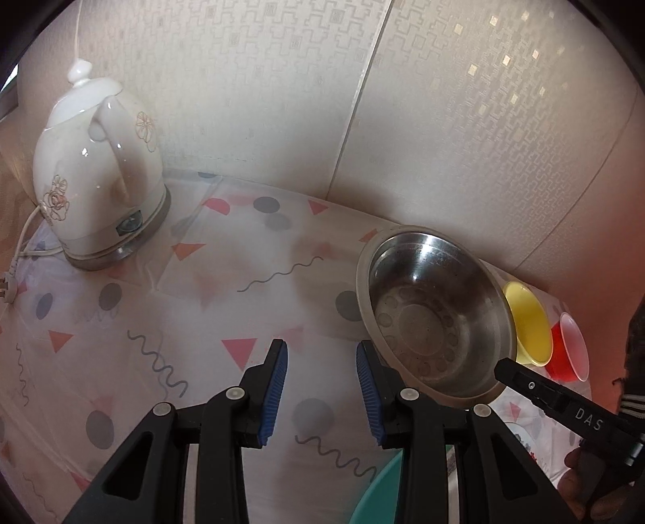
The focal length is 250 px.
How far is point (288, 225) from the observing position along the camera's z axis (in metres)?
0.261

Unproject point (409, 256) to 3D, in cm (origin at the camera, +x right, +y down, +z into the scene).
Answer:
(8.8, -2.5, 23.4)

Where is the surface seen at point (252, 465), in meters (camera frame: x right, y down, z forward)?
(-0.047, 0.126, 0.131)

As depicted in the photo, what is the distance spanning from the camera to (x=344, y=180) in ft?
0.945

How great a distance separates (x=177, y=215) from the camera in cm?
23.3

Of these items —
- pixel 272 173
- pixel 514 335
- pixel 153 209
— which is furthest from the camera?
pixel 272 173

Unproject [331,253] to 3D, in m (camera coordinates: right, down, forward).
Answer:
(0.011, -0.029, 0.253)

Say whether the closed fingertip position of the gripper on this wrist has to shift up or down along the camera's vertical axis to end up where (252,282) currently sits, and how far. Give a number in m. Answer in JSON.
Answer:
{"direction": "up", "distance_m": 0.034}

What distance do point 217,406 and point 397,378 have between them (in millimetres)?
66

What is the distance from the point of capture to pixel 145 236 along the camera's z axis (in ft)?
0.672

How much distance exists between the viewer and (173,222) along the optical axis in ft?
0.745

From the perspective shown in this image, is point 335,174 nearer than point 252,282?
No

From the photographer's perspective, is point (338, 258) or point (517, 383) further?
point (338, 258)

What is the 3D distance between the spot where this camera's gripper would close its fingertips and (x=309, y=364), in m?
0.062

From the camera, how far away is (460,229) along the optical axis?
1.064 ft

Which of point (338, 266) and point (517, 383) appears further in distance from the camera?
point (338, 266)

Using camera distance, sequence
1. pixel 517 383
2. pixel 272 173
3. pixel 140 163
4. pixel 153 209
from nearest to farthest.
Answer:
pixel 517 383 < pixel 140 163 < pixel 153 209 < pixel 272 173

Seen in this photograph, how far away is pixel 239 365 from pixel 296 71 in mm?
273

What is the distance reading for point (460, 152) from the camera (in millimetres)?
231

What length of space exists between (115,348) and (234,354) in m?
0.106

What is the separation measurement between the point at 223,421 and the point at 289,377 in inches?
4.60

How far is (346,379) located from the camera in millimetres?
184

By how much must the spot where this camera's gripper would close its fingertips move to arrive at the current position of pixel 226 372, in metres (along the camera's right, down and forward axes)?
(-0.069, 0.032, 0.034)

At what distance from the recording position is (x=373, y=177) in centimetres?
27.9

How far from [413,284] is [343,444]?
0.566 feet

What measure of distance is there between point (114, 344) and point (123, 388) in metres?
0.039

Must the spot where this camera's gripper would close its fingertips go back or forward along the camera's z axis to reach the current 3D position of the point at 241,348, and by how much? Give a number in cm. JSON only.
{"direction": "forward", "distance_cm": 4.8}
